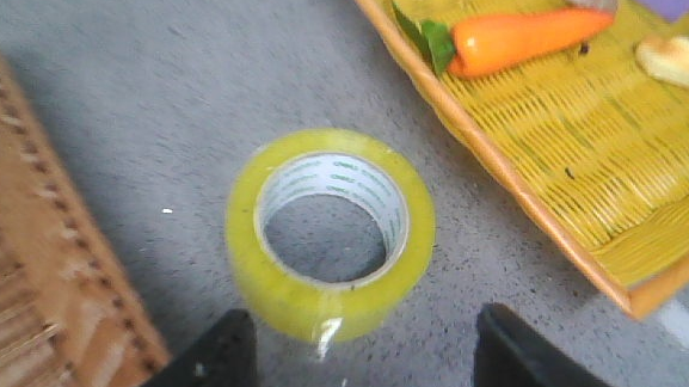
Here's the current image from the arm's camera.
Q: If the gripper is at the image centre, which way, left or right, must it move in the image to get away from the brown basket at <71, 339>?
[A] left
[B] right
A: [B]
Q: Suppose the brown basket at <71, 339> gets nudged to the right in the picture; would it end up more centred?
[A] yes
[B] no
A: [A]
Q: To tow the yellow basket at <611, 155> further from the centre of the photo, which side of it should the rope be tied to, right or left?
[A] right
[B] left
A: [A]
